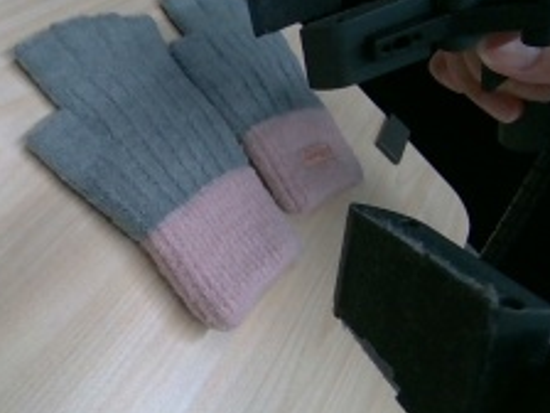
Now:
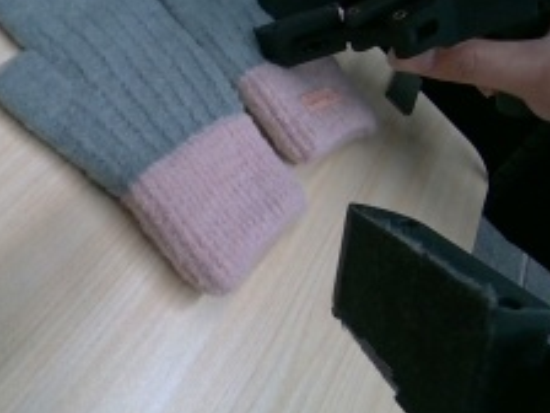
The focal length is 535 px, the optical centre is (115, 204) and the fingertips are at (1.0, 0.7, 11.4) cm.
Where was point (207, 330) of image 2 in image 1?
[213, 361]
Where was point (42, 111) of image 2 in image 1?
[75, 165]
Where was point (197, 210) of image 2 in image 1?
[207, 255]
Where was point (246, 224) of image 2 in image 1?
[249, 268]
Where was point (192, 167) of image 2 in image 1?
[203, 216]
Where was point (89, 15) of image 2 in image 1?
[114, 77]
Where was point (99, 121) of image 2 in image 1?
[123, 174]
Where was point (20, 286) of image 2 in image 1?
[55, 319]
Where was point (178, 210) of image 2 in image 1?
[190, 254]
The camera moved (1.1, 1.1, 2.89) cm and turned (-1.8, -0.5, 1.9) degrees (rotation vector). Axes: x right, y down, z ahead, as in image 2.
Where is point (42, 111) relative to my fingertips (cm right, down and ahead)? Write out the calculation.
Same point in image 1: (75, 165)
Lens distortion: small
Corrected for the turn = (75, 165) rotated by (1.8, 0.5, -1.9) degrees = (78, 149)
Shift in y = 149 - 111 = 38 px
Pixels from centre = 149 - 204 = -55 px
Depth = (focal length * move down - pixels from centre * move ahead) / shift = (535 * 1.1 - (-55) * 2.89) / 38 = (588.5 - (-158.95)) / 38 = 747.45 / 38 = 19.7 cm
Right of the camera = (x - centre x) * depth / focal length = (42 - 115) * 19.7 / 535 = -2.7 cm
Down from the camera = (y - centre y) * depth / focal length = (111 - 204) * 19.7 / 535 = -3.4 cm
Offset = (right, down, depth) - fingertips = (-2.7, -3.4, 19.7) - (1.0, 0.7, 11.4) = (-3.7, -4.1, 8.3) cm
Would closing now pinch that exact spot? no
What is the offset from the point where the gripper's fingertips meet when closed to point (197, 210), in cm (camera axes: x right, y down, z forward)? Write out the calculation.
Same point in image 1: (207, 255)
Lens distortion: small
Corrected for the turn = (207, 255) rotated by (1.8, 0.5, -1.9) degrees = (213, 235)
Shift in y = 235 - 210 = 25 px
Pixels from centre = 235 - 204 = 31 px
Depth = (focal length * move down - pixels from centre * move ahead) / shift = (535 * 1.1 - 31 * 2.89) / 25 = (588.5 - 89.59) / 25 = 498.91 / 25 = 20.0 cm
Right of the camera = (x - centre x) * depth / focal length = (197 - 115) * 20.0 / 535 = 3.1 cm
Down from the camera = (y - centre y) * depth / focal length = (210 - 204) * 20.0 / 535 = 0.2 cm
Offset = (right, down, depth) - fingertips = (3.1, 0.2, 20.0) - (1.0, 0.7, 11.4) = (2.1, -0.5, 8.6) cm
Would closing now pinch that exact spot? no
